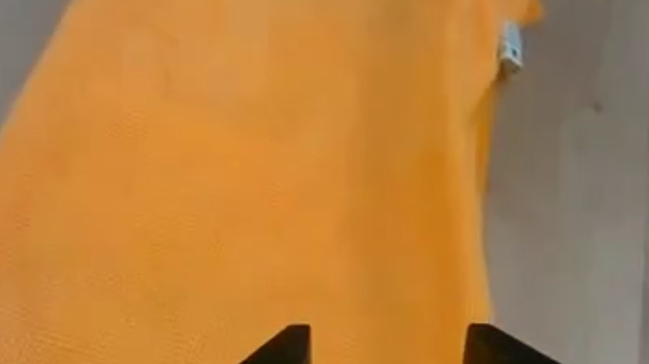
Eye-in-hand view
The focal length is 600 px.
**Question:** If the gripper moves right in the camera's view, relative to the white tag at [509, 30] is it heading toward it or away from it?
**Answer:** toward it

**Question:** Would the horizontal pixel coordinate of the centre be larger than that of the orange cloth at [226, 193]?
**Answer:** yes

